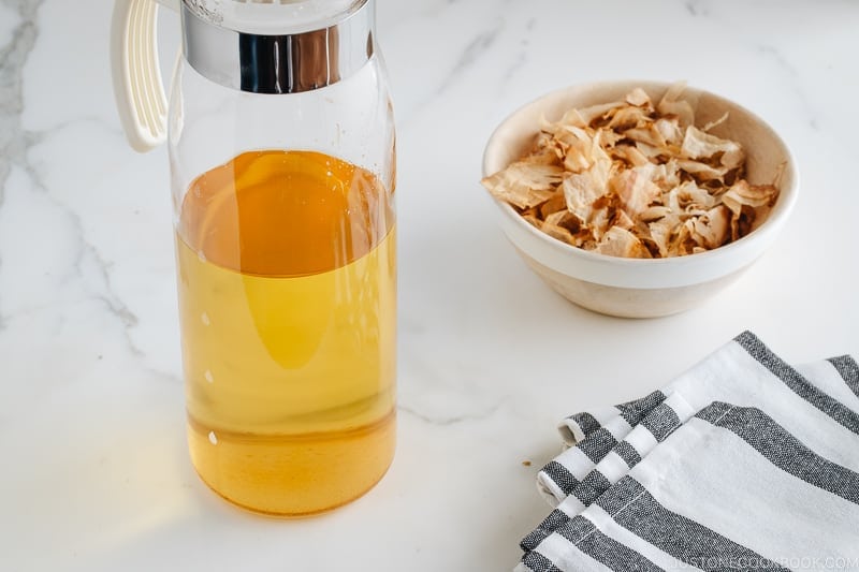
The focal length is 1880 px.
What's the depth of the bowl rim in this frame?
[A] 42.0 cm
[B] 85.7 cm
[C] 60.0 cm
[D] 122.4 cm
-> [B] 85.7 cm
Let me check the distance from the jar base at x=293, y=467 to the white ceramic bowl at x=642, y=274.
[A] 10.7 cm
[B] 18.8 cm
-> [B] 18.8 cm
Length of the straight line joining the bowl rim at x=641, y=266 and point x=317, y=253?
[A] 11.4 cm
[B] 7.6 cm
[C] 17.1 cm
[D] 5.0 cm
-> [C] 17.1 cm
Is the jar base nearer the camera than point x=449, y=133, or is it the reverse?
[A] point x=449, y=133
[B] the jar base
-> [B] the jar base
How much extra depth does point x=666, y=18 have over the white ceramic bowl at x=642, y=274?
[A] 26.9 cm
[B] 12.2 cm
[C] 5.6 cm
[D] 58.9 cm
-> [A] 26.9 cm
